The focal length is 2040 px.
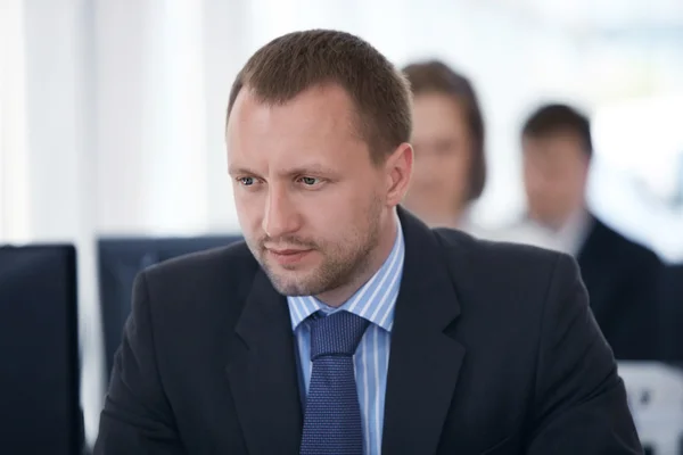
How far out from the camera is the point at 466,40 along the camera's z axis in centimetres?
1203

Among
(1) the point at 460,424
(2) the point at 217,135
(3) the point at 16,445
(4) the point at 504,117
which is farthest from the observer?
(4) the point at 504,117

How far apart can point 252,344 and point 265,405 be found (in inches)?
5.1

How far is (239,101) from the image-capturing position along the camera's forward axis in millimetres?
3041

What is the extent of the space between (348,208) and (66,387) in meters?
0.60

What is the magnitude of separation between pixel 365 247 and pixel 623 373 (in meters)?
1.83

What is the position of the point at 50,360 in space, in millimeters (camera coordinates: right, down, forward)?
(-367, 167, 2566)

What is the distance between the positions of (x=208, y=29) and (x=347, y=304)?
5.64m

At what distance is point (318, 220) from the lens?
2941 mm

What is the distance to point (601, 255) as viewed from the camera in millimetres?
6395

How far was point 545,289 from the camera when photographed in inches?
128

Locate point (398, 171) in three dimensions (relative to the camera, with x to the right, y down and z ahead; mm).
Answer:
(92, -90, 3254)

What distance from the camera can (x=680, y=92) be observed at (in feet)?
49.2

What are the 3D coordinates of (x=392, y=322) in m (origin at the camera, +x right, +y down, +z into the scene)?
(0.08, 0.15, 3.25)

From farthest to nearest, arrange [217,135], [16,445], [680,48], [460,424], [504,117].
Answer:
1. [680,48]
2. [504,117]
3. [217,135]
4. [460,424]
5. [16,445]

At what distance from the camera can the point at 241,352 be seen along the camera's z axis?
127 inches

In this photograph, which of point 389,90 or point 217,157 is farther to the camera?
point 217,157

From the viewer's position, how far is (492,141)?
12469mm

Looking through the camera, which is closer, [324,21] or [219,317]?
[219,317]

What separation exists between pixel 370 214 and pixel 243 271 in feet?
1.39

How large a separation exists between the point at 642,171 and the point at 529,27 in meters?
1.67

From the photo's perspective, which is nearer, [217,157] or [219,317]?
[219,317]

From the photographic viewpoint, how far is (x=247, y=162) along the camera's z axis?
293cm
